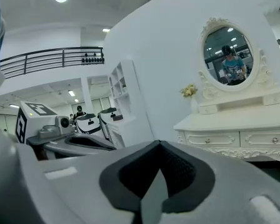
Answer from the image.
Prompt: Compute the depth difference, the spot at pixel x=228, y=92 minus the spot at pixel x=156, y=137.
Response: Close to -116.0 centimetres.

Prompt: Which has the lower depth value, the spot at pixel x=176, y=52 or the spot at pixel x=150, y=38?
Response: The spot at pixel x=176, y=52, by the look of it.

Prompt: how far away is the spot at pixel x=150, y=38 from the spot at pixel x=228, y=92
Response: Best guess: 120.6 centimetres.

